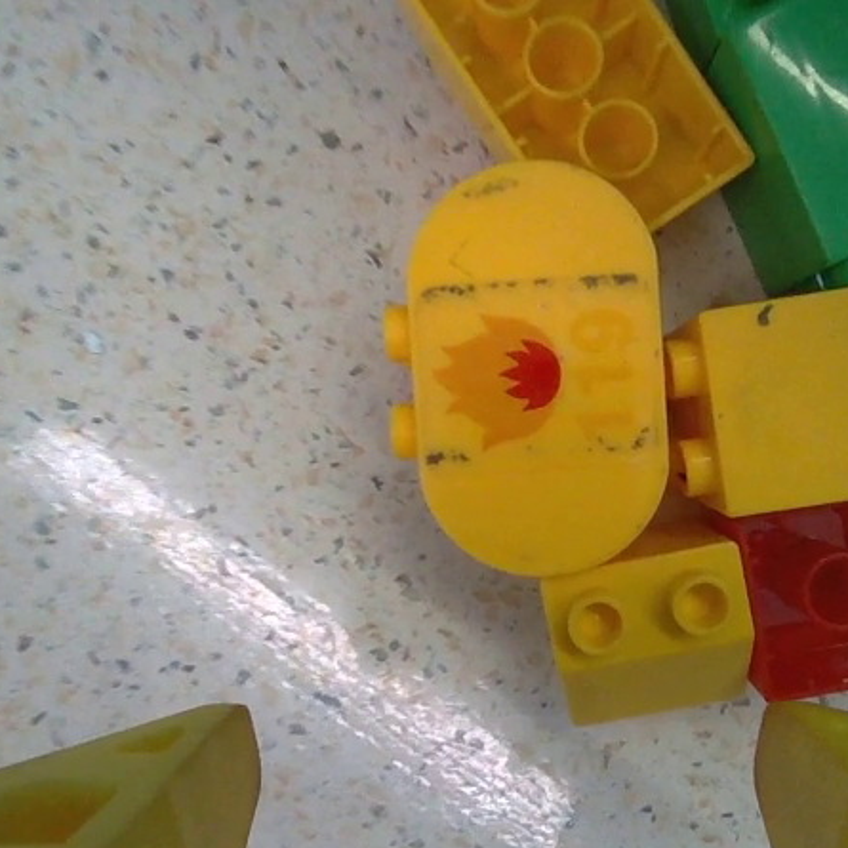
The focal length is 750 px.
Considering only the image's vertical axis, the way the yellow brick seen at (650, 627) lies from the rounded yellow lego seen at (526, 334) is down.
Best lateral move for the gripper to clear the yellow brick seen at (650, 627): left.
